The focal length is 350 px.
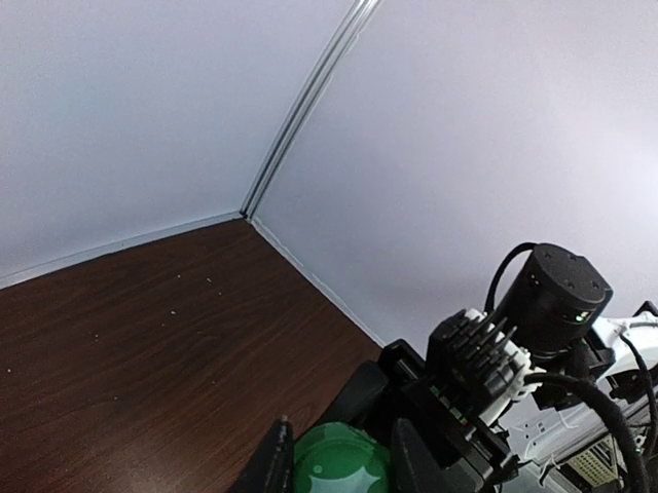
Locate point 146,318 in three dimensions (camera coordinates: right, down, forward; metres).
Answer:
(-0.300, 0.097, 0.480)

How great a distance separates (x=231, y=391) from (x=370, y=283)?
0.40 meters

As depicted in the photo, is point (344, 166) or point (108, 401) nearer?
point (108, 401)

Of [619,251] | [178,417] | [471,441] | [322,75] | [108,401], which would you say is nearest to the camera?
[471,441]

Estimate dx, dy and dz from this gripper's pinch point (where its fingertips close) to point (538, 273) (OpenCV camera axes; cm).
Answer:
(11.5, -4.3, 8.5)

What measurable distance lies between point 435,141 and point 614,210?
374mm

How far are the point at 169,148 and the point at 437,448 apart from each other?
579mm

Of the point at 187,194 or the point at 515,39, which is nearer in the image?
the point at 515,39

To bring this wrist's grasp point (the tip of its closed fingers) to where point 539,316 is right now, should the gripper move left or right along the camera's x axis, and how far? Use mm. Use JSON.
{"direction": "right", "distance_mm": 117}

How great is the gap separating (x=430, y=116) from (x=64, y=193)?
2.142ft

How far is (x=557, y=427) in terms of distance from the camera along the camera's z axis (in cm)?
40.7

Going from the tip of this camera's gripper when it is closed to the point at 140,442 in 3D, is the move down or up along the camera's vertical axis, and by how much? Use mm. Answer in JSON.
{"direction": "down", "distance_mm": 177}

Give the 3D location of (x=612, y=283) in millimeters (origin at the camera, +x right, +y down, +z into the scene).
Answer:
(529, 52, 522)

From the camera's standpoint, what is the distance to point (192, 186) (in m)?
0.65

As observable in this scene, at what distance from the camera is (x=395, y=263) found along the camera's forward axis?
0.73 m

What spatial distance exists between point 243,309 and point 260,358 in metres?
0.11

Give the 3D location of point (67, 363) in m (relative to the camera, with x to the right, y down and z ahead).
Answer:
(-0.362, 0.142, 0.350)

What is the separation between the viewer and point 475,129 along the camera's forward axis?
58.9cm

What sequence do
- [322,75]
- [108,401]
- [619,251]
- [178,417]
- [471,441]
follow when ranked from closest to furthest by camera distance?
[471,441], [108,401], [178,417], [619,251], [322,75]

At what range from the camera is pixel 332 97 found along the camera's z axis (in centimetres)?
70.7

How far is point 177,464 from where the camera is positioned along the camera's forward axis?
346 millimetres

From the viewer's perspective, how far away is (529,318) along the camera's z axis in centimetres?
18.3

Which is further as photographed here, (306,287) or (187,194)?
(306,287)

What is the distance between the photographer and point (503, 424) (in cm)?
67.6

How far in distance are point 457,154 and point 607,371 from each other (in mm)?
491

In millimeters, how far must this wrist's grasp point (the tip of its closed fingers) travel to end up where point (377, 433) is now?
122

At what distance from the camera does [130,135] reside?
1.439 ft
